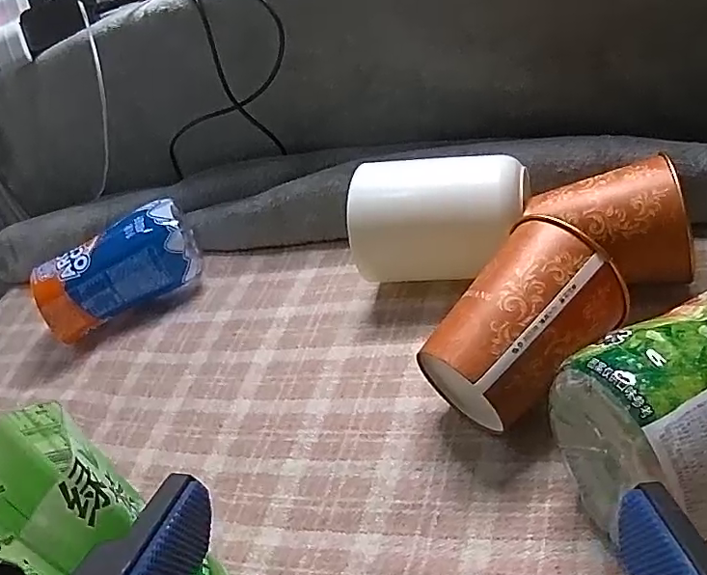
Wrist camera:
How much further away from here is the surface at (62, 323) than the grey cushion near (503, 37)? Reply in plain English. Looks like 57 millimetres.
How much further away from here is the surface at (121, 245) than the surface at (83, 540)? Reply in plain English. Looks like 237 millimetres.
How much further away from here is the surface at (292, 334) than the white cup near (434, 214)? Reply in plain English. Looks like 50 millimetres.
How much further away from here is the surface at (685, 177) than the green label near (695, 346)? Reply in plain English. Looks like 140 millimetres.
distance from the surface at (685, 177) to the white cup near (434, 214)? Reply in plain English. The distance is about 153 millimetres.
